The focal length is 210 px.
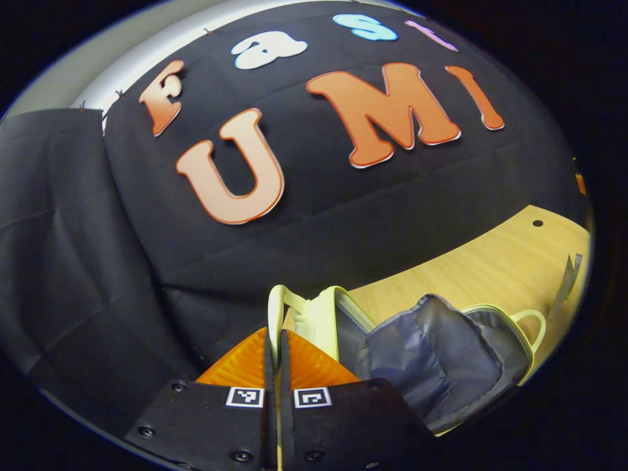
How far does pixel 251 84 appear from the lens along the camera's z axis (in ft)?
1.332

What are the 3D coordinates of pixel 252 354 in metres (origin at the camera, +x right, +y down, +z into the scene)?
(-0.031, 0.075, 0.093)

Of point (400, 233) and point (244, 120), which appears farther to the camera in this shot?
point (400, 233)

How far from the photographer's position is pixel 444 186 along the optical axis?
1.684 feet

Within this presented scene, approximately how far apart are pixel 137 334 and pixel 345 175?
0.853 metres

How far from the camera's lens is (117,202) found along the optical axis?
1.599 feet

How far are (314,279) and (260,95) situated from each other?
2.073 feet

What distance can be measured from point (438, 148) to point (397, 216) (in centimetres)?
26.7

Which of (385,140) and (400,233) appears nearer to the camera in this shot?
(385,140)

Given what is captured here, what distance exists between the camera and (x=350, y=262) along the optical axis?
61.3 centimetres

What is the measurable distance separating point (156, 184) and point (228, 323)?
63.6cm

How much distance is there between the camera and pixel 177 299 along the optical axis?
2.059ft

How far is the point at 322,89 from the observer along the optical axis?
0.411m

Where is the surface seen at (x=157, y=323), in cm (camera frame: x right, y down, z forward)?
(-53.4, 36.2, 51.6)

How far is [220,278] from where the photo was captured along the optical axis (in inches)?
24.57

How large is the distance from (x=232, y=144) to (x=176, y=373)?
2.956 feet

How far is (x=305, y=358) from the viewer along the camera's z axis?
96 mm

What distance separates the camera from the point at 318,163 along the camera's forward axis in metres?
0.496

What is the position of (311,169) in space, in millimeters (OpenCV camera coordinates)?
(-3, -188, 501)

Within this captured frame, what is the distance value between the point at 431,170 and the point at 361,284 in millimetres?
451
